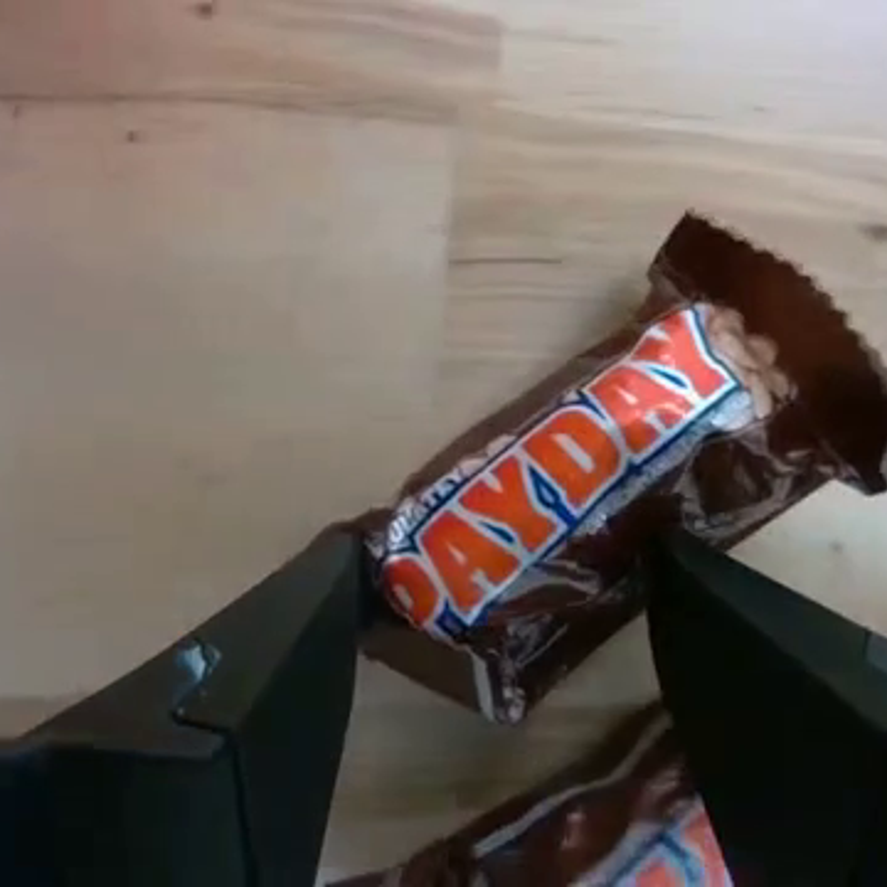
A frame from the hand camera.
What's the distance to the brown PayDay bar near (585, 481) from the camera position?
=> 0.098 m.
Relative to the gripper, how far over to the left or right is the brown PayDay bar near (585, 481)?
=> 0.007 m to the right.
Tell me whether the brown PayDay bar near (585, 481) is above or below the gripper axis in the wrist view, and how far.
=> 0.016 m up.
